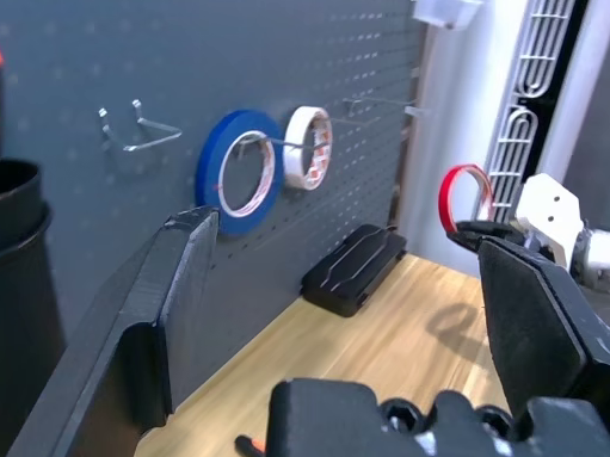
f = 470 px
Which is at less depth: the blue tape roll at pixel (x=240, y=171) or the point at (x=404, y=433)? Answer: Looks like the point at (x=404, y=433).
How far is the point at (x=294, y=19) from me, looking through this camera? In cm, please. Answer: 44.0 cm from the camera.
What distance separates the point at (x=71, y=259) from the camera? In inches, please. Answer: About 12.0 in from the camera.
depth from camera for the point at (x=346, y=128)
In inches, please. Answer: Looks like 23.2 in.
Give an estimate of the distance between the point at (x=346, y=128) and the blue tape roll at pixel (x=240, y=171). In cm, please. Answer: About 21.3 cm, straight-line.
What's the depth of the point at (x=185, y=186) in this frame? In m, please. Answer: The point at (x=185, y=186) sits about 0.372 m away.
